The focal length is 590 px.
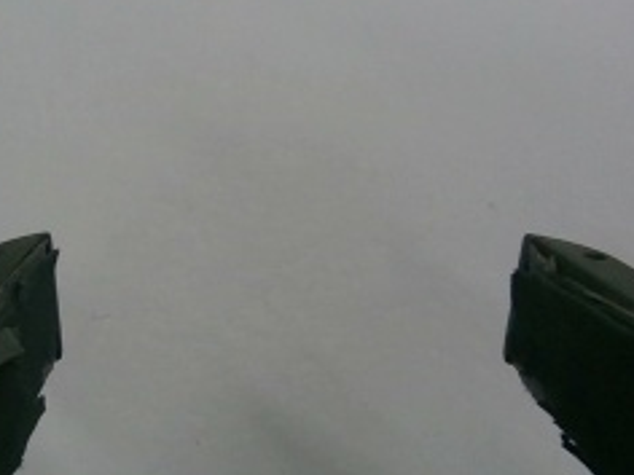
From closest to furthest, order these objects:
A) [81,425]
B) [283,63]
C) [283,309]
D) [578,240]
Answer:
[81,425], [283,309], [578,240], [283,63]

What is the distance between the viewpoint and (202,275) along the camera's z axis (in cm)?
17.6

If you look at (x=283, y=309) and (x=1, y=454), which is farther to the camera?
(x=283, y=309)

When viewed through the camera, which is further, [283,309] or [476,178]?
[476,178]

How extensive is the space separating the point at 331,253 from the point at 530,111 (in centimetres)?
10.4

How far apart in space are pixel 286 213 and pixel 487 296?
67 mm

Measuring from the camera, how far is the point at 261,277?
17.8cm

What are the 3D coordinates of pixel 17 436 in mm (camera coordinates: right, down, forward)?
(-42, 28, 76)

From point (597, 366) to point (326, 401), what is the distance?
3.52 inches

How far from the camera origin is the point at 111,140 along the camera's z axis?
19.7 centimetres

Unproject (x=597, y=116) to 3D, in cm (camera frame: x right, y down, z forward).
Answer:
(10.5, -4.6, 24.0)

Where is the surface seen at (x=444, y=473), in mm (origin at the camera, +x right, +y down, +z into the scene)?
(32, 61, 157)

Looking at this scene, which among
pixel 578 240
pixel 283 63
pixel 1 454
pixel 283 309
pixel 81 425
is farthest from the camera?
pixel 283 63

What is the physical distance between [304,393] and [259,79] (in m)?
0.123

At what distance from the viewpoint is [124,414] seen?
14.9 cm

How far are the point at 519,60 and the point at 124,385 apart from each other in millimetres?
200

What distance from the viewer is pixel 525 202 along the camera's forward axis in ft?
0.693

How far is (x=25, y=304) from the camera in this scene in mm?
80

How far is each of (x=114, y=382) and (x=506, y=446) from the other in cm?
10.7

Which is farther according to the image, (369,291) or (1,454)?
(369,291)

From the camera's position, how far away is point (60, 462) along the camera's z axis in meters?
0.140

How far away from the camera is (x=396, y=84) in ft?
0.766

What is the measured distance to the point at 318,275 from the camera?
0.183 meters
